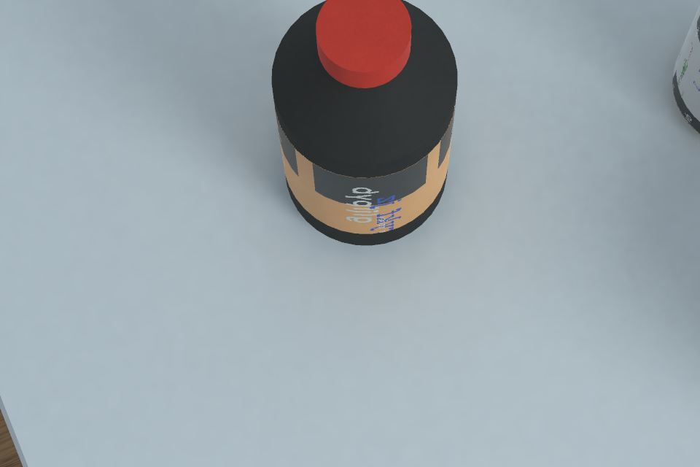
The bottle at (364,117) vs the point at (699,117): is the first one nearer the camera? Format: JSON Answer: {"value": true}
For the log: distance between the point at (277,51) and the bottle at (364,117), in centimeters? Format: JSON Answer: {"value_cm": 4.4}
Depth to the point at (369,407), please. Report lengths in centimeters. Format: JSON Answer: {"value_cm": 63.0}
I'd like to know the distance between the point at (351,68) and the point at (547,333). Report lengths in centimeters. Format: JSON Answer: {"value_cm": 15.7}
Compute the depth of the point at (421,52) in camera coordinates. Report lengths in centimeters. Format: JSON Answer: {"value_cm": 55.5}
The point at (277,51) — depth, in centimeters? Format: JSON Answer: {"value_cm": 57.4}
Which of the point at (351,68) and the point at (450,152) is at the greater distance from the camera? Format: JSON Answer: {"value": "point at (450,152)"}
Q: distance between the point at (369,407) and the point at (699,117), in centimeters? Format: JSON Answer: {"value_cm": 16.6}
